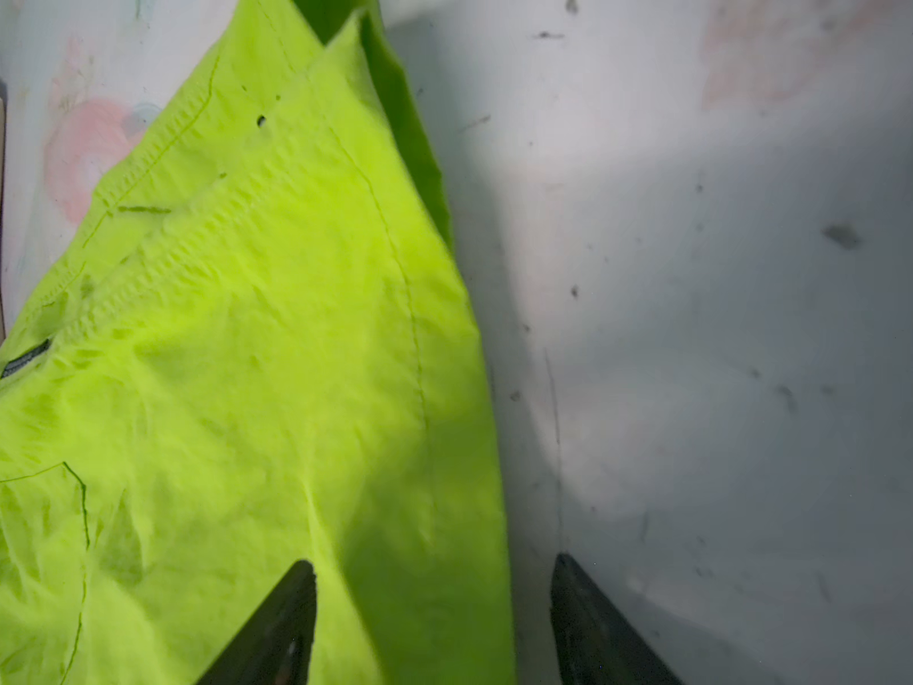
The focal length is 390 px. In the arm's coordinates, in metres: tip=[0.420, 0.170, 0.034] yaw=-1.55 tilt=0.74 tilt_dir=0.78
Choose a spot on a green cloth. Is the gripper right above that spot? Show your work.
Green cloth: pixel (244, 419)
Going straight down, the gripper lands at: (424, 574)
Offset right in the picture ≈ -0.073 m
Offset up in the picture ≈ 0.031 m
Picture right, in the arm's axes = (cos(yaw), sin(yaw)) = (cos(-1.55), sin(-1.55)) = (0.021, -1.000)
Picture up, in the arm's axes = (-sin(yaw), cos(yaw)) = (1.000, 0.021)
Move = offset right × picture right + offset up × picture up = -0.073 × (0.021, -1.000) + 0.031 × (1.000, 0.021) = (0.029, 0.074) m
Goal = tip + move = (0.420, 0.170) + (0.029, 0.074) = (0.449, 0.244) m
Distance to move = √(0.029² + 0.074²) = 0.079 m
Lined up (within 0.02 m)? 0.079 ≥ 0.02, so no
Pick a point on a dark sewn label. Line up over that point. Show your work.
Dark sewn label: pixel (16, 367)
Going straight down, the gripper lands at: (424, 574)
Offset right in the picture ≈ -0.226 m
Offset up in the picture ≈ 0.050 m
Picture right, in the arm's axes = (cos(yaw), sin(yaw)) = (cos(-1.55), sin(-1.55)) = (0.021, -1.000)
Picture up, in the arm's axes = (-sin(yaw), cos(yaw)) = (1.000, 0.021)
Move = offset right × picture right + offset up × picture up = -0.226 × (0.021, -1.000) + 0.050 × (1.000, 0.021) = (0.045, 0.227) m
Goal = tip + move = (0.420, 0.170) + (0.045, 0.227) = (0.465, 0.397) m
Distance to move = √(0.045² + 0.227²) = 0.231 m
Lined up before moving (within 0.02 m)? 0.231 ≥ 0.02, so no
